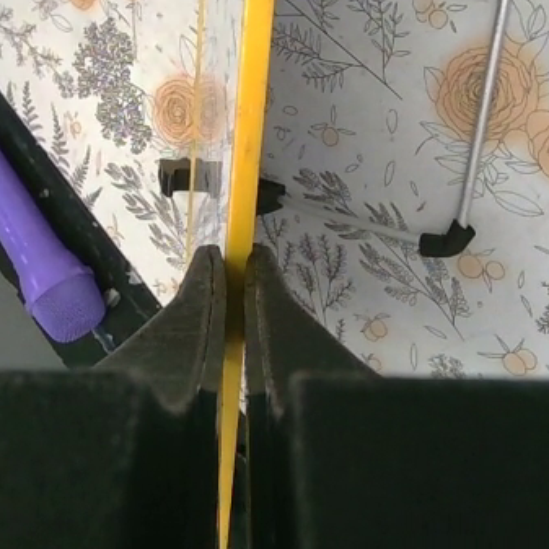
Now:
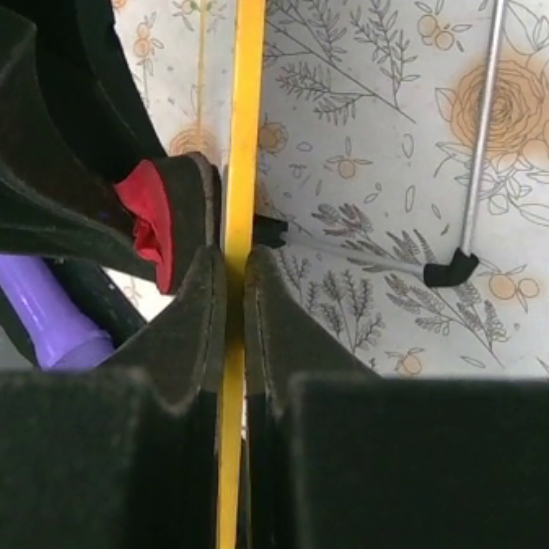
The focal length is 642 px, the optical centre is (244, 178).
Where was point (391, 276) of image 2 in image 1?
[366, 244]
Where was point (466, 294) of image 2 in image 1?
[435, 269]
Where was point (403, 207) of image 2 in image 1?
[382, 181]
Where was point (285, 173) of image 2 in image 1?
[270, 134]
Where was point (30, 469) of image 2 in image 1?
on the gripper
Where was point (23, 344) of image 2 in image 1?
[8, 272]
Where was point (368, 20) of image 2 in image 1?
out of view
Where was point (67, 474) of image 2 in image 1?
on the gripper
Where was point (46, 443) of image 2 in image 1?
on the gripper
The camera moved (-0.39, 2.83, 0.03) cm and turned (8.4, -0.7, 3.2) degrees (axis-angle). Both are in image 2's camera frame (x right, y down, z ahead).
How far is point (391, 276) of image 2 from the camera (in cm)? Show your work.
Match in image 1: (366, 244)
Lens distortion: small
Without the rotation = (366, 244) rotated by (-8.4, 0.7, -3.2) degrees = (384, 334)
Shift in y = 334 - 276 = 58 px
Pixels from centre = 334 - 178 = 156 px
Depth = (focal length * move down - pixels from centre * move ahead) / shift = (642 * 2.83 - 156 * 0.03) / 58 = (1816.86 - 4.68) / 58 = 1812.18 / 58 = 31.2 cm
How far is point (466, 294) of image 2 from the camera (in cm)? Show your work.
Match in image 1: (435, 269)
Lens distortion: small
Without the rotation = (435, 269) rotated by (-8.4, 0.7, -3.2) degrees = (457, 357)
Shift in y = 357 - 294 = 63 px
Pixels from centre = 357 - 178 = 179 px
Depth = (focal length * move down - pixels from centre * move ahead) / shift = (642 * 2.83 - 179 * 0.03) / 63 = (1816.86 - 5.37) / 63 = 1811.49 / 63 = 28.8 cm
